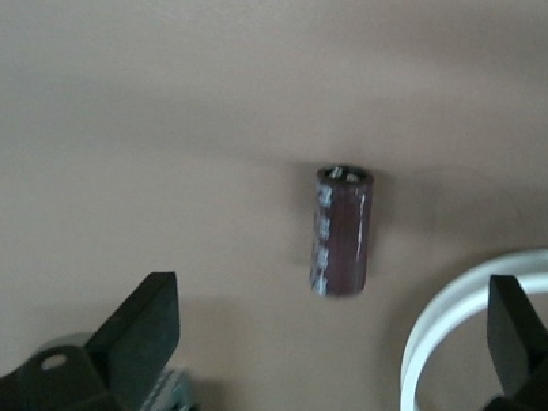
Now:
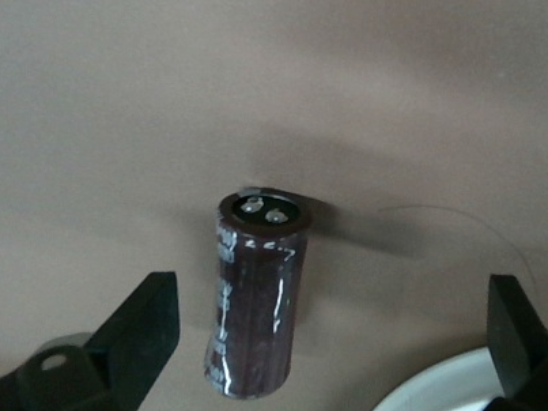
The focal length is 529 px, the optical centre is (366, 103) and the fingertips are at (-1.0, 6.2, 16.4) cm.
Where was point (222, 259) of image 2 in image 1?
[321, 206]
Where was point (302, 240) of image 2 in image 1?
[369, 192]
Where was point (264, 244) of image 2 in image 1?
[348, 193]
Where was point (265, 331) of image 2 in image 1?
[352, 252]
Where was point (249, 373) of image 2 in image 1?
[341, 280]
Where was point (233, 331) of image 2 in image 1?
[331, 253]
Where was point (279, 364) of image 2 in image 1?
[359, 274]
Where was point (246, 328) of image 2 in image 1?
[339, 251]
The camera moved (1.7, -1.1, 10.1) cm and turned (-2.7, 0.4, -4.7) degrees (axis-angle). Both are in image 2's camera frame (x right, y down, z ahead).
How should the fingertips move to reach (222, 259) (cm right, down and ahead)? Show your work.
In image 1: (321, 206)
Lens distortion: small
Corrected for the turn = (321, 206) rotated by (2.7, -0.4, 4.7) degrees = (310, 176)
Parallax in x = 310 - 222 = 88 px
Pixels from centre = 310 - 366 = -56 px
Depth = (focal length * move right - pixels from centre * move ahead) / parallax = (529 * 1.7 - (-56) * 10.1) / 88 = (899.3 - (-565.6)) / 88 = 1464.9 / 88 = 16.6 cm
Right of the camera = (x - centre x) * depth / focal length = (222 - 366) * 16.6 / 529 = -4.5 cm
Down from the camera = (y - centre y) * depth / focal length = (259 - 103) * 16.6 / 529 = 4.9 cm
Offset = (right, down, depth) - fingertips = (-4.5, 4.9, 16.6) - (-1.0, 6.2, 16.4) = (-3.5, -1.3, 0.2) cm
Between the fingers? maybe
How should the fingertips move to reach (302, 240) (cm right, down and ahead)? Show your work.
In image 1: (369, 192)
Lens distortion: small
Corrected for the turn = (369, 192) rotated by (2.7, -0.4, 4.7) degrees = (359, 166)
Parallax in y = 166 - 240 = -74 px
Pixels from centre = 166 - 103 = 63 px
Depth = (focal length * move down - pixels from centre * move ahead) / parallax = (529 * (-1.1) - 63 * 10.1) / (-74) = (-581.9 - 636.3) / (-74) = -1218.2 / (-74) = 16.5 cm
Right of the camera = (x - centre x) * depth / focal length = (302 - 366) * 16.5 / 529 = -2.0 cm
Down from the camera = (y - centre y) * depth / focal length = (240 - 103) * 16.5 / 529 = 4.3 cm
Offset = (right, down, depth) - fingertips = (-2.0, 4.3, 16.5) - (-1.0, 6.2, 16.4) = (-1.0, -1.9, 0.1) cm
Between the fingers? no
